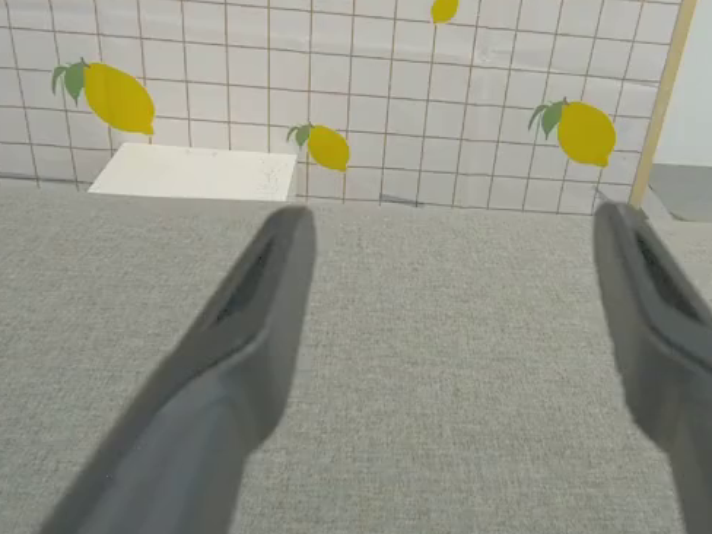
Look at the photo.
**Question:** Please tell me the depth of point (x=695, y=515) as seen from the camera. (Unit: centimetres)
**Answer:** 8.3 centimetres

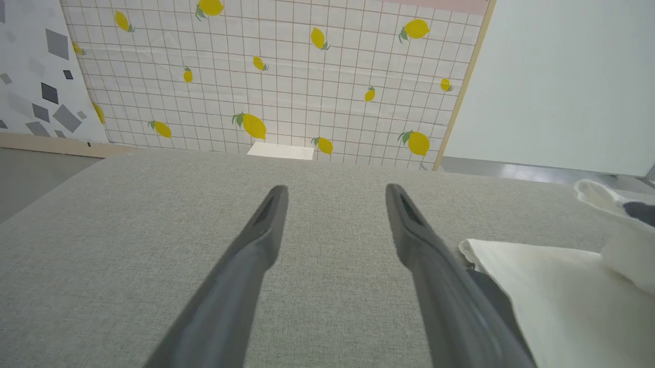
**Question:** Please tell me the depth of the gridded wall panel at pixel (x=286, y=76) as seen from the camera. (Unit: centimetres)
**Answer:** 81.1 centimetres

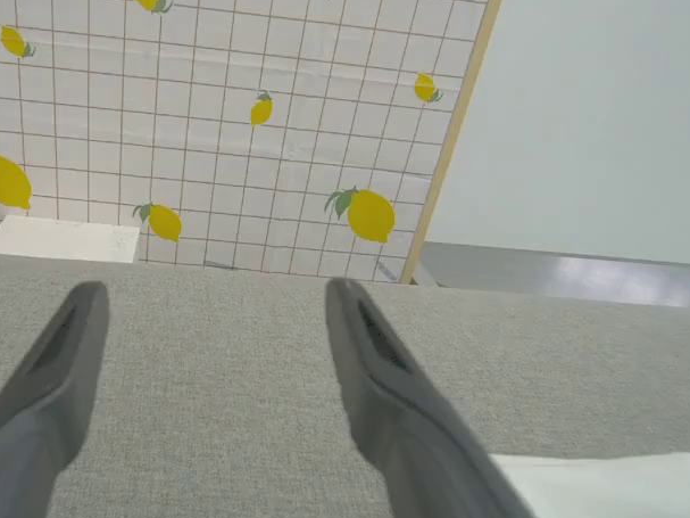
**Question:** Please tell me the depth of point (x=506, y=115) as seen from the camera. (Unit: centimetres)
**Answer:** 112.5 centimetres

